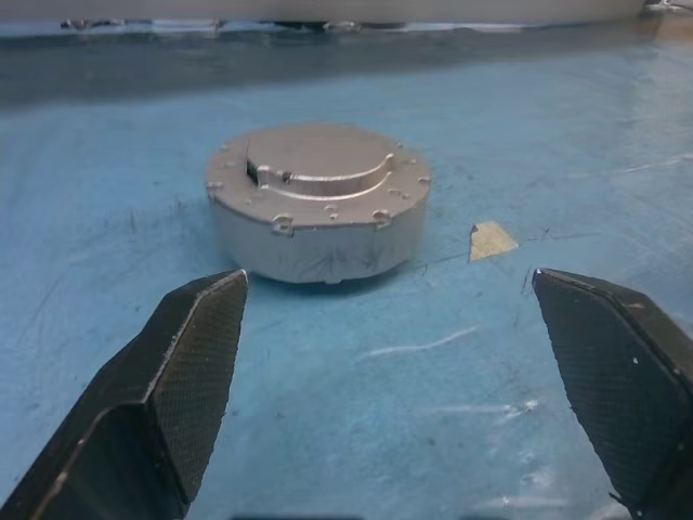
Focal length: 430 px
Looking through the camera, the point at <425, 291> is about 0.173 m away.
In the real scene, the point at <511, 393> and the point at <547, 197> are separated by 0.143 m, point to point.
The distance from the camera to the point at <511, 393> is 0.135 m.
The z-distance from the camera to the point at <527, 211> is 0.226 m.
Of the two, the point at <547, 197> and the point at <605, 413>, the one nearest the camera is the point at <605, 413>.
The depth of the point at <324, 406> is 0.129 m.
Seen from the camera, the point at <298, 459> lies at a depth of 0.115 m.
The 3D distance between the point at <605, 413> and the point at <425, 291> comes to 0.100 m.
